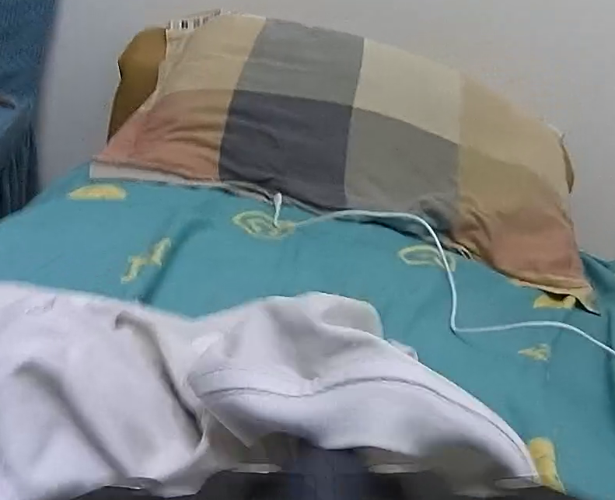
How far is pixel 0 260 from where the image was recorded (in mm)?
424

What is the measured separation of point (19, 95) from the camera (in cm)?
98.8

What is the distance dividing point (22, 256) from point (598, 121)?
114.4cm

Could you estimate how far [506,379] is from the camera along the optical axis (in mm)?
455

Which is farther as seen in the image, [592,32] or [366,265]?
[592,32]

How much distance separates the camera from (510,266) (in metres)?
0.77

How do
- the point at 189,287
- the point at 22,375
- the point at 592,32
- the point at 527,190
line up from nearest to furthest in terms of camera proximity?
the point at 22,375 → the point at 189,287 → the point at 527,190 → the point at 592,32

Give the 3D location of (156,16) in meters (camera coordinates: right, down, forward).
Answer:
(-0.285, -0.446, 1.017)

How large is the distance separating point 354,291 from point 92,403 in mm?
388

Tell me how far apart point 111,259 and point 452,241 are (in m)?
0.47

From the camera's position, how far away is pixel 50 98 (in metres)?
1.06

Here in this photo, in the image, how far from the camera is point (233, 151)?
765 mm

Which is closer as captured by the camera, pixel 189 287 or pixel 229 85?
pixel 189 287

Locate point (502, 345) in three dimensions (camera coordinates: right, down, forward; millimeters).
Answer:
(182, 87, 517)

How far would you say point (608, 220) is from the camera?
1.21m

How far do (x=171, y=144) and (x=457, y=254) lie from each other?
1.333 ft

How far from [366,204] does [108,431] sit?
632mm

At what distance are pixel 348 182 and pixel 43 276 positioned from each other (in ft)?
1.51

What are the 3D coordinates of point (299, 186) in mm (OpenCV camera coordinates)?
(-10, -84, 763)

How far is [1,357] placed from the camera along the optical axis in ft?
0.56

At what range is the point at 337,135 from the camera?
2.655 ft

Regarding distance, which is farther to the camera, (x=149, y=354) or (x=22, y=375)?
(x=149, y=354)

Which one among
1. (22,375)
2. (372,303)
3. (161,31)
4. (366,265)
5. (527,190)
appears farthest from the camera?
(161,31)
